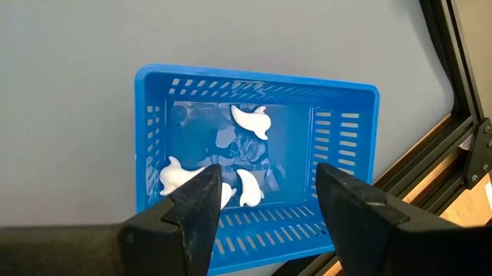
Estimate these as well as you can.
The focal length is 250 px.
the blue basket located at column 347, row 131 side relative to gripper (left/right): Right
depth to the blue basket located at column 347, row 131: 18.9 centimeters
